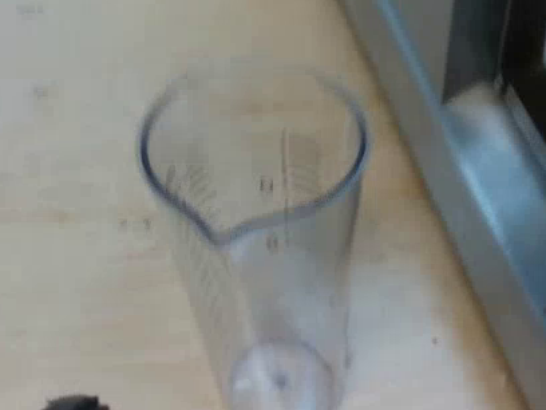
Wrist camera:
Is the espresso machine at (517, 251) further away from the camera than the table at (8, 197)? No
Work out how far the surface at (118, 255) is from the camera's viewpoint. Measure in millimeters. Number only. 311
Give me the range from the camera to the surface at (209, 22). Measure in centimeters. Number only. 40.3
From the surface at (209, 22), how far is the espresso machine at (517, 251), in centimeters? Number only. 22.0
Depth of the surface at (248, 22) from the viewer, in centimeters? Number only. 40.1
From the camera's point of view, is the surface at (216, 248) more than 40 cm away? No
